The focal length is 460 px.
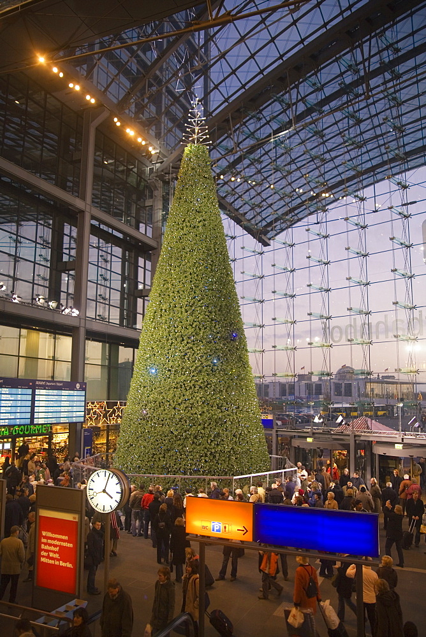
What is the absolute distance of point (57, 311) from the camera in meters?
20.3

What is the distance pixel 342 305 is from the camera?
24.2 m

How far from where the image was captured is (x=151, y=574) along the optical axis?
25.7 feet

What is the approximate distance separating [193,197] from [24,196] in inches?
429

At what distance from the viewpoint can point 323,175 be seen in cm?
2547

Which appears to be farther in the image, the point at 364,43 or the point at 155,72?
the point at 155,72

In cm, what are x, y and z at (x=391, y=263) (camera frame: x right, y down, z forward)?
(862, -267, 2241)

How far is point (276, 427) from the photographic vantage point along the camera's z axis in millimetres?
21875

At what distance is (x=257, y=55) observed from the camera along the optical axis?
65.5 feet

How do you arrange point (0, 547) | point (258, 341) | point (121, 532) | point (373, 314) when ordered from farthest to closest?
point (258, 341) → point (373, 314) → point (121, 532) → point (0, 547)

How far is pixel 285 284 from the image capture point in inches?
1080

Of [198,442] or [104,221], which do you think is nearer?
[198,442]

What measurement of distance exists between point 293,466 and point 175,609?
34.8 ft

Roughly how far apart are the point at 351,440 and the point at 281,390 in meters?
9.41

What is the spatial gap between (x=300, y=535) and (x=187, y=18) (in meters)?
23.1

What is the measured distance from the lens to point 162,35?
319 inches

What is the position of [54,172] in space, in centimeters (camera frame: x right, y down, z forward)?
(-740, -681, 2164)

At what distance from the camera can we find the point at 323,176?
25609mm

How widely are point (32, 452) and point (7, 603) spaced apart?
617 inches

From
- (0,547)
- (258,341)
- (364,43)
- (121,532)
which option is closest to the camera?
(0,547)

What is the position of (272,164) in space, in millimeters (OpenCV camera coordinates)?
(3173, -8196, 24656)

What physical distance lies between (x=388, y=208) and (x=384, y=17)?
8.45 metres

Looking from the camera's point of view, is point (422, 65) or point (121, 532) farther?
point (422, 65)
